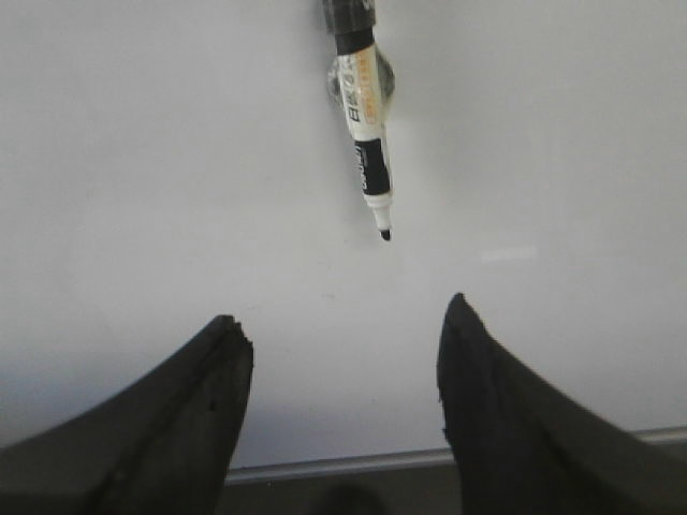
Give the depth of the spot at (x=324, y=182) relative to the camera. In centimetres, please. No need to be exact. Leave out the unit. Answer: 28
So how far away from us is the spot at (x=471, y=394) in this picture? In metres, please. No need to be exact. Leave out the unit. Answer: 0.10
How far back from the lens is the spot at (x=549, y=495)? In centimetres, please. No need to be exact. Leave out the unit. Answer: 7
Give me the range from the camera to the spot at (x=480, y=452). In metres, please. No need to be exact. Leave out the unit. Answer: 0.09
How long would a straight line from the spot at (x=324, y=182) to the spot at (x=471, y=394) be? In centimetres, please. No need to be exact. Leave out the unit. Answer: 19
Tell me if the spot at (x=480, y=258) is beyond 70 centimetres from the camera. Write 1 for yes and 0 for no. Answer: 0
